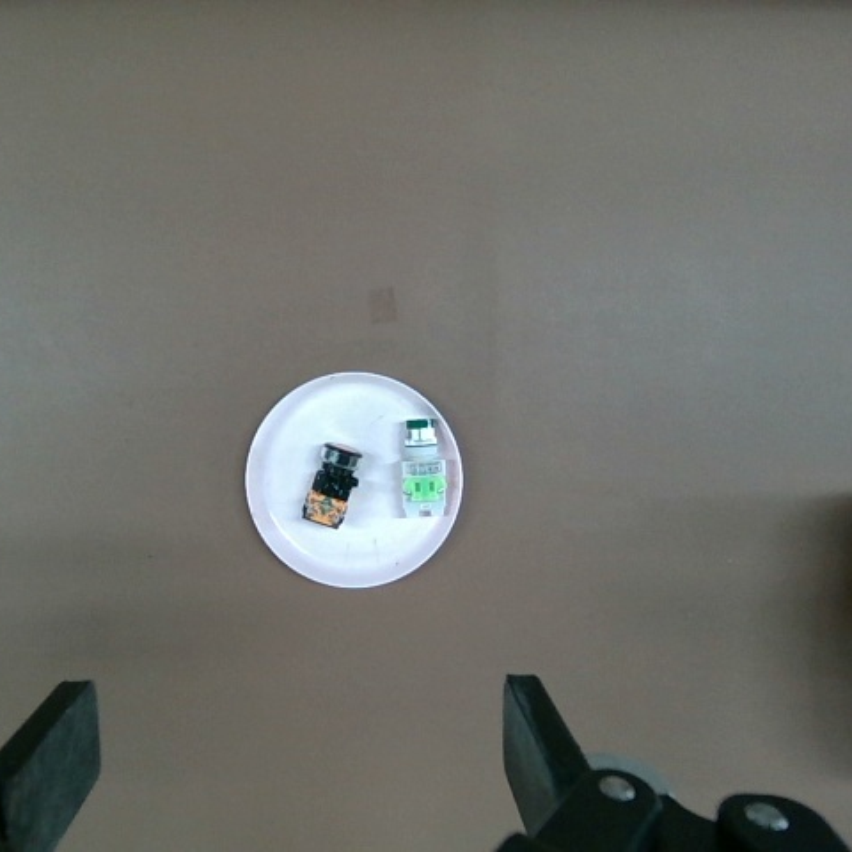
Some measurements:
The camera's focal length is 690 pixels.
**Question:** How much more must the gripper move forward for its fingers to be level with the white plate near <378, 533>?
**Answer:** About 0.435m.

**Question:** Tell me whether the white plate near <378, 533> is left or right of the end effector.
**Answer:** I'd say right.

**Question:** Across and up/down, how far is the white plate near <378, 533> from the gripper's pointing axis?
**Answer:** You'd move 0.036m to the right and 0.063m down.

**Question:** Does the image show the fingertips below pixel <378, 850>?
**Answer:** No.

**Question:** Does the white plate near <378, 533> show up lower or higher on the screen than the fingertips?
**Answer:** The white plate near <378, 533> is higher in the image.

